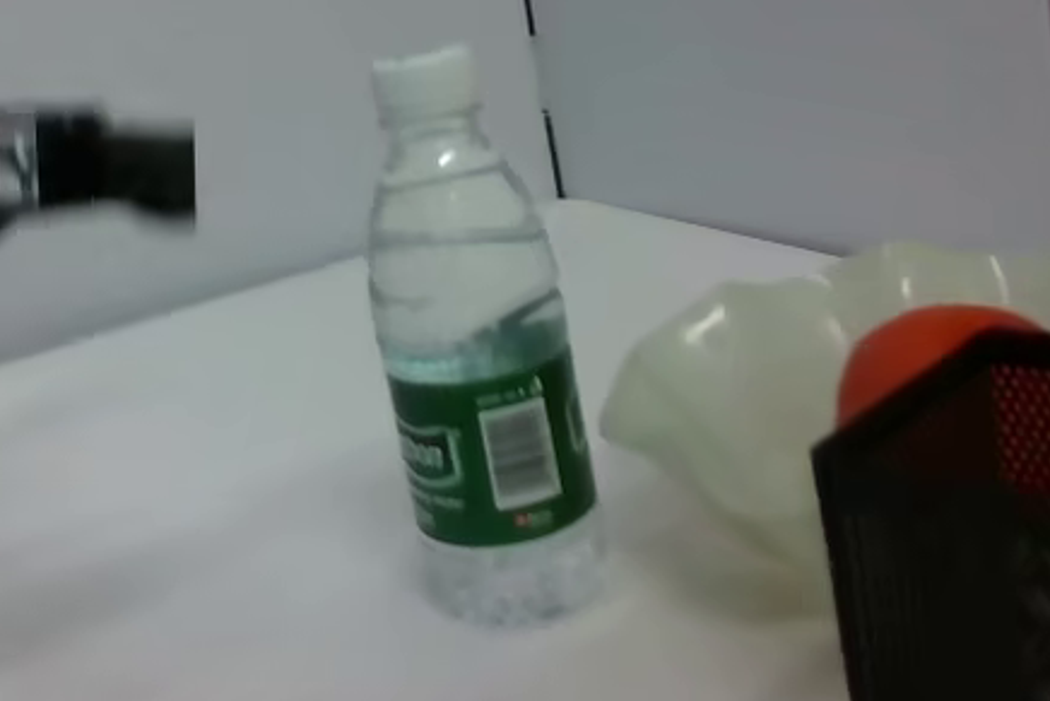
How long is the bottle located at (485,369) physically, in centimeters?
17.9cm

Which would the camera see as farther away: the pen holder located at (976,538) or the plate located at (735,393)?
The plate

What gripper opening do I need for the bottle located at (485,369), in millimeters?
57mm

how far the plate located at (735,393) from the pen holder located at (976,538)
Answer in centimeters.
25.6cm

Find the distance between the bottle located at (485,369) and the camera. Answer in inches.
17.2in

